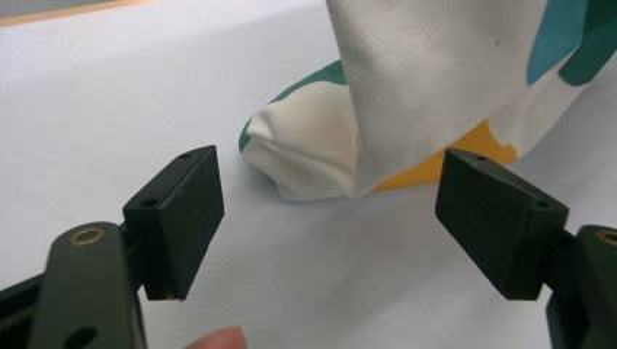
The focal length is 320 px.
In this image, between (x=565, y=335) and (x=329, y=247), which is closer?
(x=565, y=335)

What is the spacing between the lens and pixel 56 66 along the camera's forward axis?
27.8 cm

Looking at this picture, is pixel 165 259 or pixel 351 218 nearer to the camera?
pixel 165 259

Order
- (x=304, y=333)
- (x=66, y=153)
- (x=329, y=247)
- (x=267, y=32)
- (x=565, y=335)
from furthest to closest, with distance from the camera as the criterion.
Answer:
1. (x=267, y=32)
2. (x=66, y=153)
3. (x=329, y=247)
4. (x=304, y=333)
5. (x=565, y=335)

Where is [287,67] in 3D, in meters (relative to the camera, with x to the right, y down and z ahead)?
(-0.019, -0.102, 0.301)

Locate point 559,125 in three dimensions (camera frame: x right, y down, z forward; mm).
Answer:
(221, -42, 273)

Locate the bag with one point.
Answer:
(437, 71)

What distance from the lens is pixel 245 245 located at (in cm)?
18.8

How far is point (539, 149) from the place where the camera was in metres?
0.25

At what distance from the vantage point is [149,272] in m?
0.08

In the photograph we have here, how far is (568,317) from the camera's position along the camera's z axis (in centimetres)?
6.6

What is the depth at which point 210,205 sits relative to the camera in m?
0.10

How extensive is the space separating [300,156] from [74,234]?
0.364 ft

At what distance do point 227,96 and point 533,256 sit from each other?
24.5 cm

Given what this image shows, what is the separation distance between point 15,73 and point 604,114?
0.53 meters

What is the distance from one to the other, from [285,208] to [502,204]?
142 millimetres

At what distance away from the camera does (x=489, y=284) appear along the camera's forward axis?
0.601 feet

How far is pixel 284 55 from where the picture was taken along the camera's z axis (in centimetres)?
31.3
